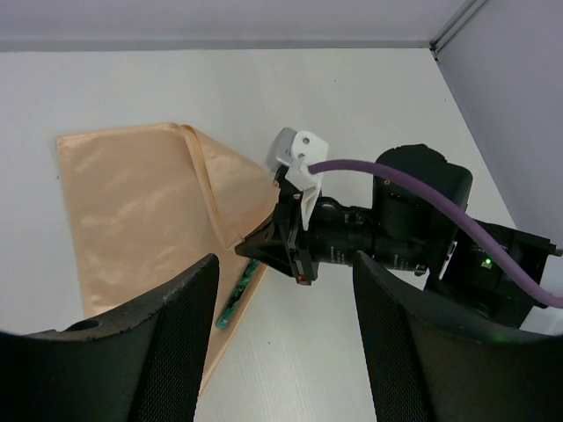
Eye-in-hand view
<question>Which object has the greater depth, pixel (527, 117) or pixel (201, 342)? Reply in plain English.</question>
<answer>Pixel (527, 117) is further away.</answer>
<question>From the camera, how far is pixel (515, 319)? Reply in plain English.</question>
<answer>Around 0.257 m.</answer>
<question>Compare the depth of pixel (336, 337) and pixel (374, 342). Which is farther? Reply in plain English.</question>
<answer>Pixel (336, 337) is farther.</answer>
<question>Work out how far pixel (312, 312) is from the camera's viewpoint. Reply in plain English.</question>
<answer>Estimated at 0.506 m.</answer>
<question>camera to pixel (408, 123) distance pls
Reply in plain English.</question>
<answer>The depth is 0.695 m.</answer>
<question>How far is pixel (201, 342) to pixel (527, 117)? Reply in plain English.</question>
<answer>Straight line: 0.809 m.</answer>
